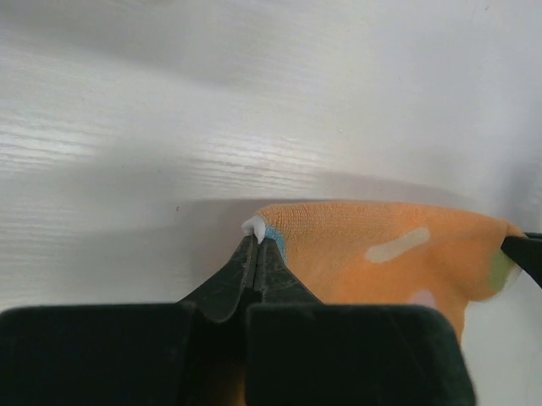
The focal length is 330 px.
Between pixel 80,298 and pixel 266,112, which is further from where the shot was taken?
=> pixel 266,112
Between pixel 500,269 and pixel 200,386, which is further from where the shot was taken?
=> pixel 500,269
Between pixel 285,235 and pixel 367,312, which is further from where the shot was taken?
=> pixel 285,235
